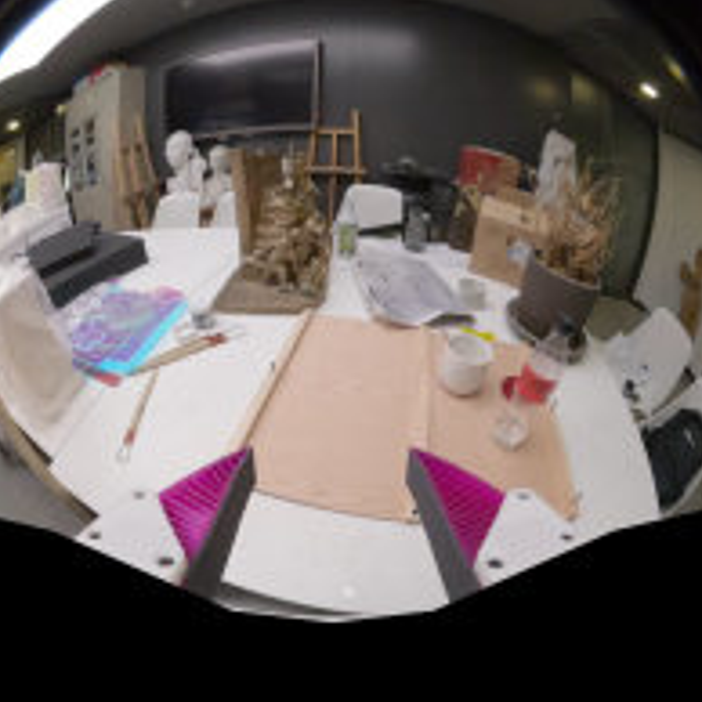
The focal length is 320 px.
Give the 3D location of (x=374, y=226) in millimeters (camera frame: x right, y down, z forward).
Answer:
(157, -793, 1906)

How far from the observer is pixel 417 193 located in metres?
2.17

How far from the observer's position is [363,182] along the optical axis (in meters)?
2.34

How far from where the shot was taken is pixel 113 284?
79.2 cm

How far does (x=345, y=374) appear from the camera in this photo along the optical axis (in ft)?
1.96

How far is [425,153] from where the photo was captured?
2135 millimetres

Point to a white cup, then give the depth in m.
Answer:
(464,363), 0.512 m

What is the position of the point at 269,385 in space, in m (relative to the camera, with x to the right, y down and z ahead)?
(-0.141, 0.061, 0.536)

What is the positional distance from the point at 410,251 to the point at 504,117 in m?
2.01

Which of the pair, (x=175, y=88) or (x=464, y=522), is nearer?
(x=464, y=522)

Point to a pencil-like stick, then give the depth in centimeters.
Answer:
(142, 407), 47.9 centimeters

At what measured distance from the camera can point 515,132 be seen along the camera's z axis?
6.162 feet

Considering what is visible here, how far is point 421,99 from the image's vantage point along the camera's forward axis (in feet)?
6.05

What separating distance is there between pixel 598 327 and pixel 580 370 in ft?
8.48

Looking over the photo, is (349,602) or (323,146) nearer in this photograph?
(349,602)

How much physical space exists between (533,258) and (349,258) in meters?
0.60

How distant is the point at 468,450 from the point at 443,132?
2498mm

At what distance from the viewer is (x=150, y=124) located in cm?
193.1

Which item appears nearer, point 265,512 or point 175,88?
point 265,512
